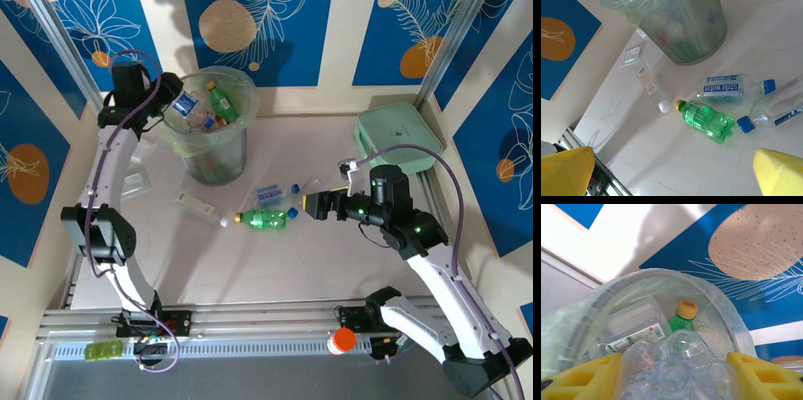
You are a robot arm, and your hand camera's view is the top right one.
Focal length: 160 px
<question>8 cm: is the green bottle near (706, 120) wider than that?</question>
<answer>nope</answer>
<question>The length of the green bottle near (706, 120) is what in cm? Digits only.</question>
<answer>15.3</answer>
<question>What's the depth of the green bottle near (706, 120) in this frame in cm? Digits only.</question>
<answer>33.2</answer>
